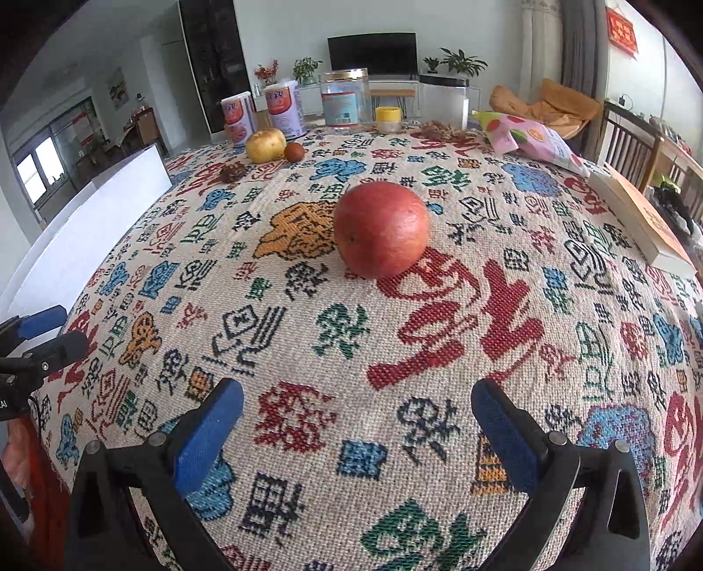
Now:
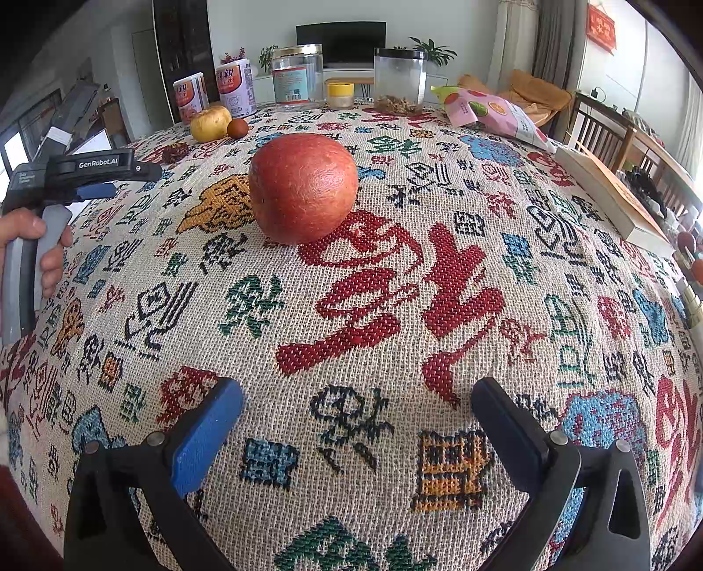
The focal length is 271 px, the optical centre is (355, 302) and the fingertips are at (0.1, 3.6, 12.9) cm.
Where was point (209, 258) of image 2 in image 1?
[294, 285]
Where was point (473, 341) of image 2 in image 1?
[519, 363]
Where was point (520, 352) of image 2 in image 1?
[554, 371]
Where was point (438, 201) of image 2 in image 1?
[490, 239]
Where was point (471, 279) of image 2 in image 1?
[518, 310]
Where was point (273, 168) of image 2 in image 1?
[364, 217]
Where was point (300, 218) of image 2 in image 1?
[387, 261]
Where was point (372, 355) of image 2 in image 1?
[444, 373]
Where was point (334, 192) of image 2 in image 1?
[415, 240]
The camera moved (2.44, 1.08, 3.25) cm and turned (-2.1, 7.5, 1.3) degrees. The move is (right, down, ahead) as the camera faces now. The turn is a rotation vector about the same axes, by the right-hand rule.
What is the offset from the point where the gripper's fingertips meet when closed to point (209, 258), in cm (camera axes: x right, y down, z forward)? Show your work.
Same point in image 1: (294, 285)
Lens distortion: too large to triangulate
Depth by eye ≈ 16.0 cm
Right of the camera ≈ -9.7 cm
Down from the camera ≈ -2.9 cm
Offset = (right, down, depth) - fingertips = (-9.7, -2.9, 16.0) - (0.1, 3.6, 12.9) = (-9.8, -6.5, 3.1) cm
Would closing now pinch that exact spot? no
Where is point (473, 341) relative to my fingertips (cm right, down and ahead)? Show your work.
Same point in image 1: (519, 363)
Lens distortion: too large to triangulate
Depth by eye ≈ 12.3 cm
Right of the camera ≈ 5.8 cm
Down from the camera ≈ 1.9 cm
Offset = (right, down, depth) - fingertips = (5.8, 1.9, 12.3) - (0.1, 3.6, 12.9) = (5.7, -1.7, -0.6) cm
Would closing now pinch that exact spot? no
